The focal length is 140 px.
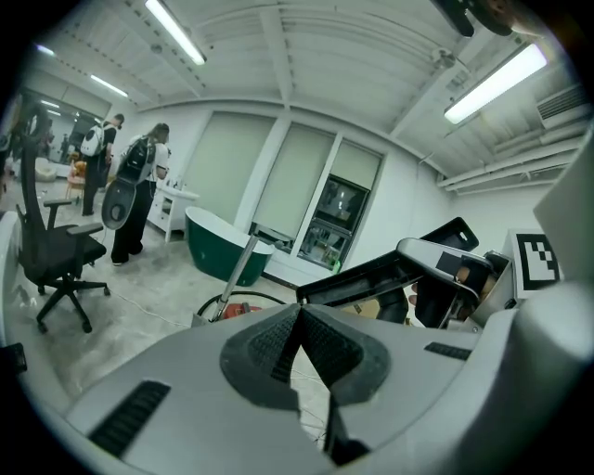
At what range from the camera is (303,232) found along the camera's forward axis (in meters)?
2.017

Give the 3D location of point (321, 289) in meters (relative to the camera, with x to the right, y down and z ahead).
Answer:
(0.034, 0.083, 0.200)

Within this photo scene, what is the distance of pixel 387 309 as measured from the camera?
148 millimetres

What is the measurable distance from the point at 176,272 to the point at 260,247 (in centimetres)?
106.2

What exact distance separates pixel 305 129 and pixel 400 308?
8.665 ft

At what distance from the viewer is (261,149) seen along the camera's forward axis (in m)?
2.077

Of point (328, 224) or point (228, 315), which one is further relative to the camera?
point (328, 224)

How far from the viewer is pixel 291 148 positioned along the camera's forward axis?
2065 millimetres

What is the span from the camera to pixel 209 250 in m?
1.427

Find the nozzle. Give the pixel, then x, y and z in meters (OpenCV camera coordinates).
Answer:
[390,276], at (0.119, 0.055, 0.160)

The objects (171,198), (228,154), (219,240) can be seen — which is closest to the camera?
(219,240)

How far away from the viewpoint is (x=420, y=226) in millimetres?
1838

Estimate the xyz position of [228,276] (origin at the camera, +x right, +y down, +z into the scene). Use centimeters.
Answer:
(-84.5, 50.0, 155.3)

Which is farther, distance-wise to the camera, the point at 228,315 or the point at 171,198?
the point at 171,198

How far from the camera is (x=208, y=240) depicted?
55.05 inches

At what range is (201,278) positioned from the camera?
139.2 cm

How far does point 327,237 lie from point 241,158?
196.9 cm

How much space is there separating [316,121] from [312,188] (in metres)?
1.095
